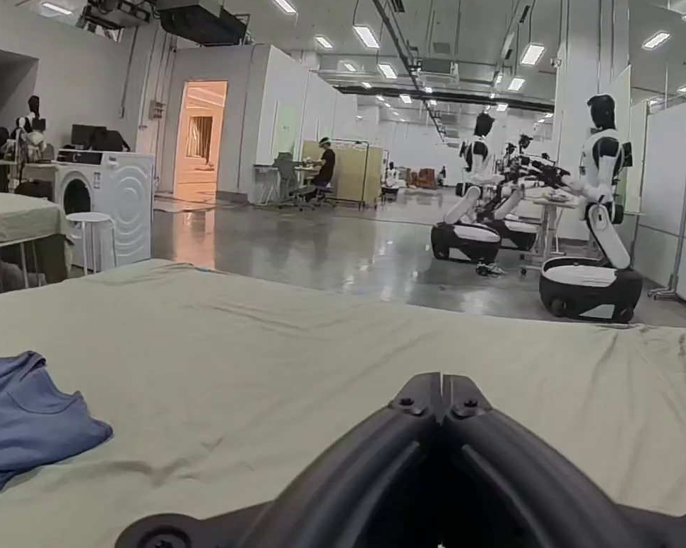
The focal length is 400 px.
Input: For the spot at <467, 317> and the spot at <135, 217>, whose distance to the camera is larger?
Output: The spot at <135, 217>
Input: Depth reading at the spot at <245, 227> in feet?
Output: Approx. 18.2 feet
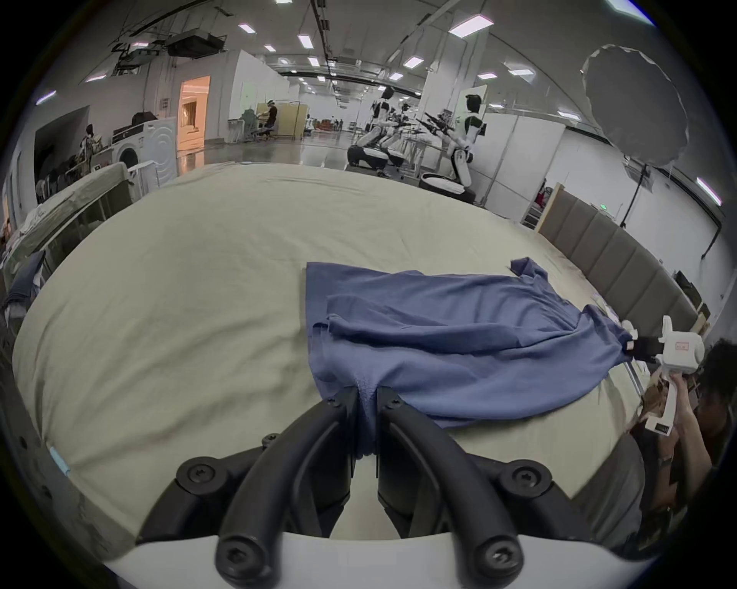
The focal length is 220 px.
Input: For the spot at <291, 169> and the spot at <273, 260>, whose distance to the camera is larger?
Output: The spot at <291, 169>
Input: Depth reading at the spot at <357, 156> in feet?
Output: Approx. 10.5 feet
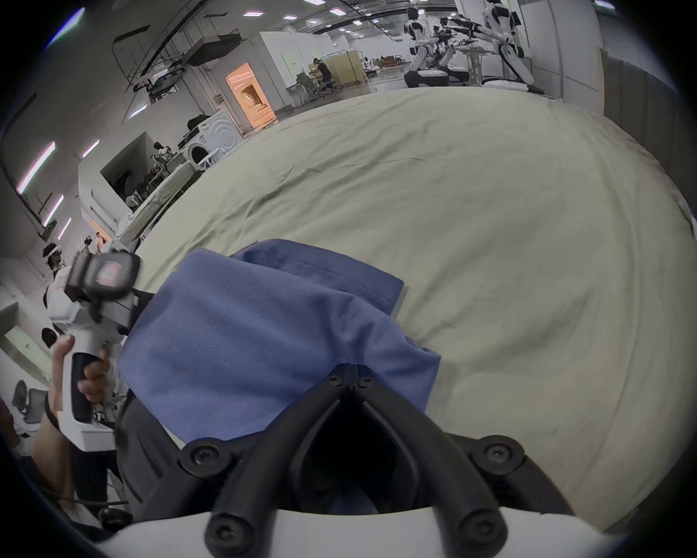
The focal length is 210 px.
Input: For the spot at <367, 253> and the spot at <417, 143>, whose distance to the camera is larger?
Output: The spot at <417, 143>
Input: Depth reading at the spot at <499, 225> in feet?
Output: Approx. 0.4 feet
